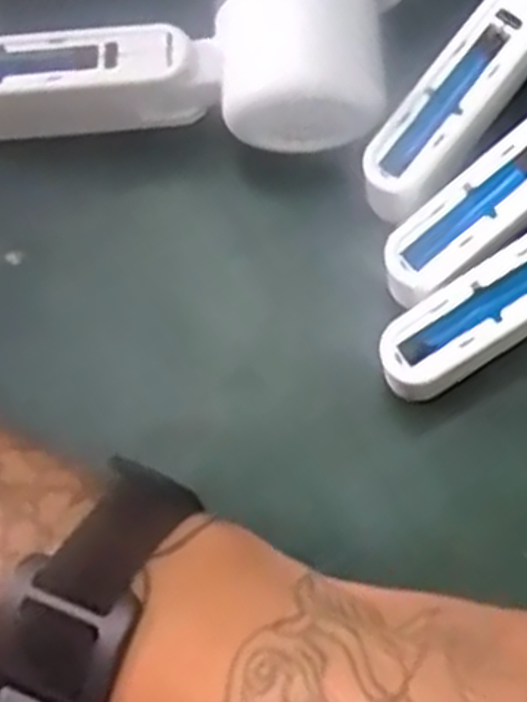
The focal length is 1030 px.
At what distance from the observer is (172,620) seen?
27.4 cm

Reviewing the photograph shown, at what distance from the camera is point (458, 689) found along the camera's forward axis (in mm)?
254

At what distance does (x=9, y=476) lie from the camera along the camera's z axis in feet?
0.982

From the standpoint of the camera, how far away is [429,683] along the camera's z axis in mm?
256

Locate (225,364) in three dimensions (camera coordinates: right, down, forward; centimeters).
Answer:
(-1.3, 0.4, 37.3)

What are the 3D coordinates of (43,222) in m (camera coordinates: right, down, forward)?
(-0.080, -0.048, 0.383)

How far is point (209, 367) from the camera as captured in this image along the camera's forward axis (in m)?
0.372

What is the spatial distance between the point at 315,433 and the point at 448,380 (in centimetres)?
5.0

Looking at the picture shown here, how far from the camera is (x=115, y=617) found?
0.893 feet

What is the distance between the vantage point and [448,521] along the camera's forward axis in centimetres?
35.6

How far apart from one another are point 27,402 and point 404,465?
131mm

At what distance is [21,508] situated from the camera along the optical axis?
29.2 centimetres

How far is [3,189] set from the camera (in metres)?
0.385

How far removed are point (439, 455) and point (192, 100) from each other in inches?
5.99

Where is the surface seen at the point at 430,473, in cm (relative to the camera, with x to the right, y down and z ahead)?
(5.8, 4.1, 35.9)
